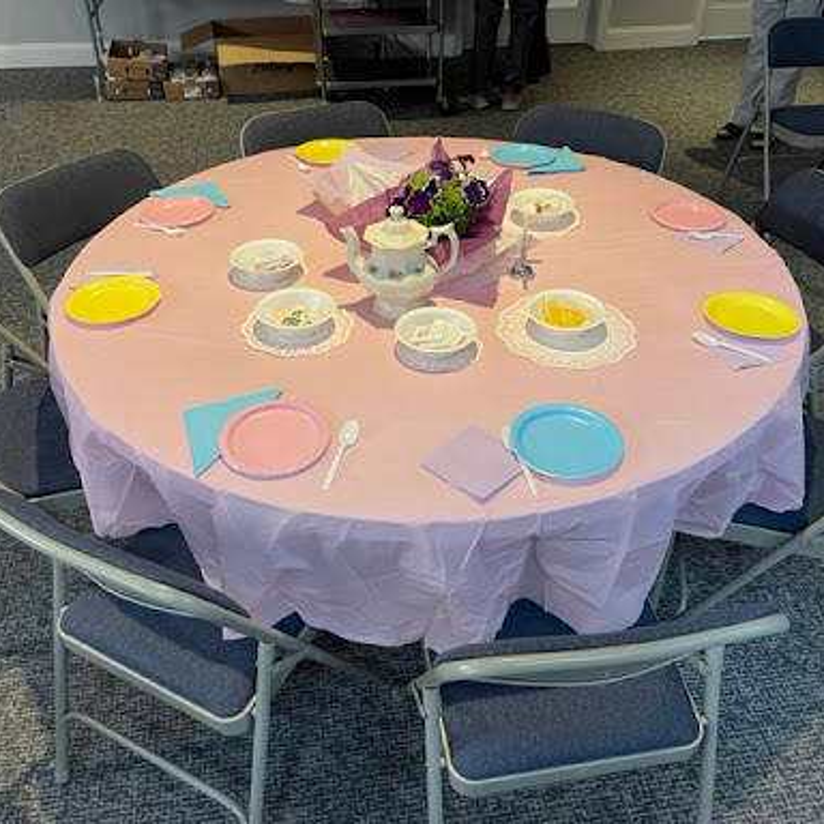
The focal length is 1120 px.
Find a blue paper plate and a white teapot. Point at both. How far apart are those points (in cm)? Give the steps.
Blue paper plate: at (567, 440), depth: about 174.3 cm
White teapot: at (400, 260), depth: about 195.7 cm
Difference across the image: about 41.0 cm
Depth difference = 195.7 - 174.3 = 21.4 cm
Distance = sqrt(difference across the image^2 + depth difference^2) = sqrt(41.0^2 + 21.4^2) = 46.2 cm
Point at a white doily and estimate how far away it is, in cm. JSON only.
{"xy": [576, 357], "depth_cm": 192.7}
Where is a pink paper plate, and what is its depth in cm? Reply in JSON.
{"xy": [273, 440], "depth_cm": 174.9}
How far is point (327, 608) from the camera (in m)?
1.782
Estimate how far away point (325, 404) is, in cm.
182.5
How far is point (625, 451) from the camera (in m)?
1.740
